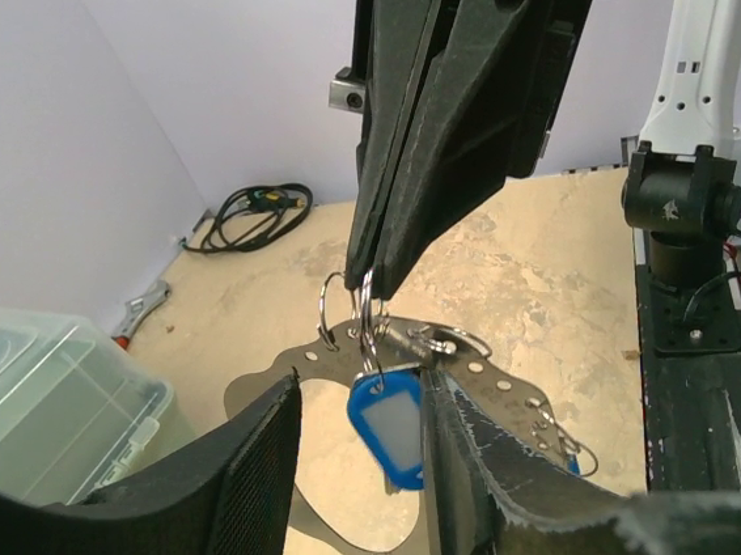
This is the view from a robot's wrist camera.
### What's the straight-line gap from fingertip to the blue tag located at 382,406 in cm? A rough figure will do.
1

